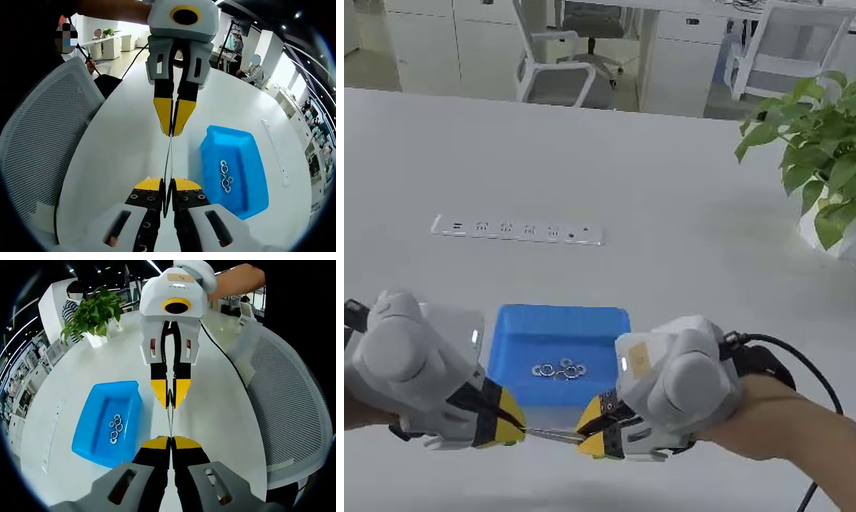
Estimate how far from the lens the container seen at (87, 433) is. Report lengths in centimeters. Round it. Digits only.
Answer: 17
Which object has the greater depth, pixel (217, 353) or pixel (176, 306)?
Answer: pixel (217, 353)
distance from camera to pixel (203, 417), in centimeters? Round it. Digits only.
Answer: 21
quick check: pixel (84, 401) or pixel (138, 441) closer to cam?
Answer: pixel (138, 441)
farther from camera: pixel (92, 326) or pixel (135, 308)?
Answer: pixel (135, 308)
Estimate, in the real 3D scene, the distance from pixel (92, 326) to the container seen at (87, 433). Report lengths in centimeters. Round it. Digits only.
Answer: 48
